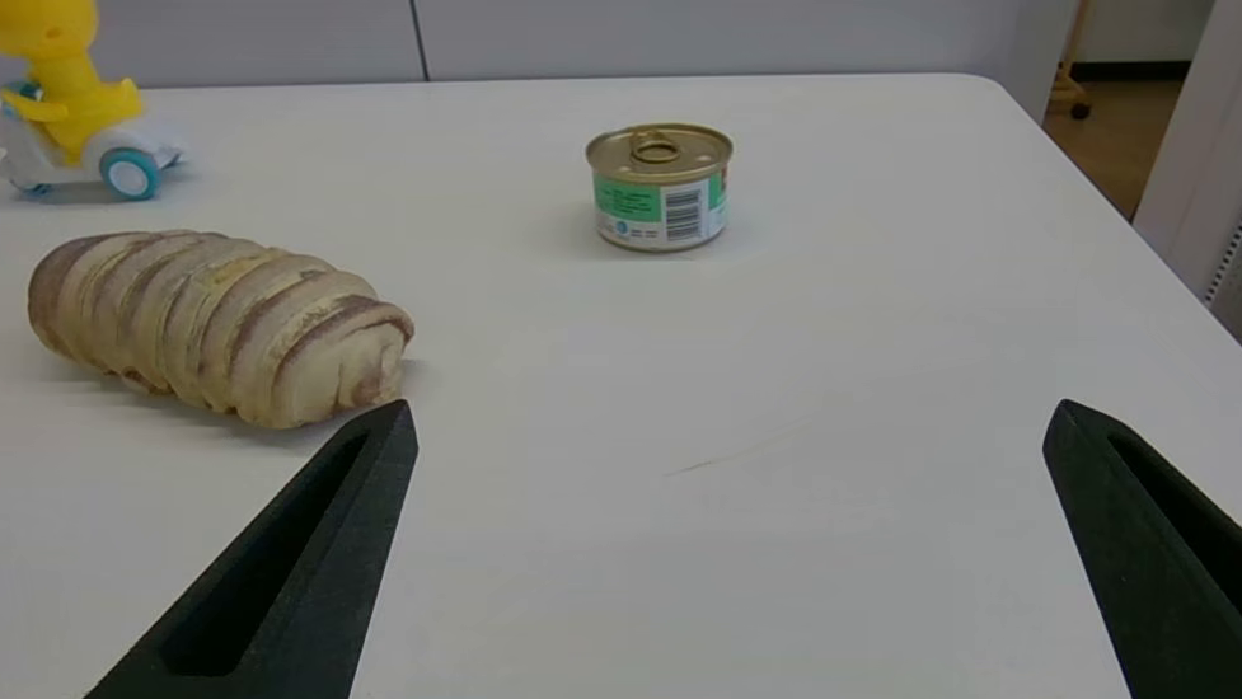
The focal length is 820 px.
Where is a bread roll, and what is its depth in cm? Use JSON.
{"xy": [219, 323], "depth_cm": 29.7}
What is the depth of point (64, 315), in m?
0.318
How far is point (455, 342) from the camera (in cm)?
36.2
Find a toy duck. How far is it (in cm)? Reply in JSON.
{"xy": [59, 102], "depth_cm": 42.2}
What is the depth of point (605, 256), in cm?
40.9
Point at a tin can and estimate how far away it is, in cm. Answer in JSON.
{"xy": [657, 186], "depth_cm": 37.6}
